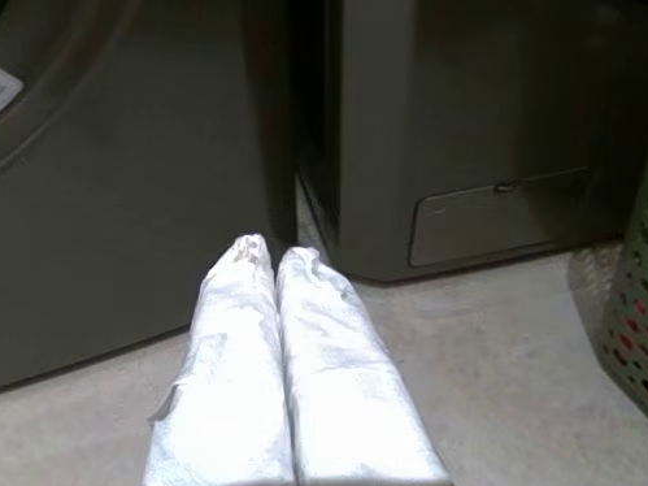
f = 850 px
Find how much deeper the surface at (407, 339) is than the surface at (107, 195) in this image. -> 199mm.
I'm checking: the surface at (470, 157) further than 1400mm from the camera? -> No.
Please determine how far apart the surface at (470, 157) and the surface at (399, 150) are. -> 66mm.
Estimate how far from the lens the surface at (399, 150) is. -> 719mm.
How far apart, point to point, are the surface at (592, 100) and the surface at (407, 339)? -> 277mm.
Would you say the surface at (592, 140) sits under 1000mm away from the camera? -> Yes.
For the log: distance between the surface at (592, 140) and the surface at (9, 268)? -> 503mm.
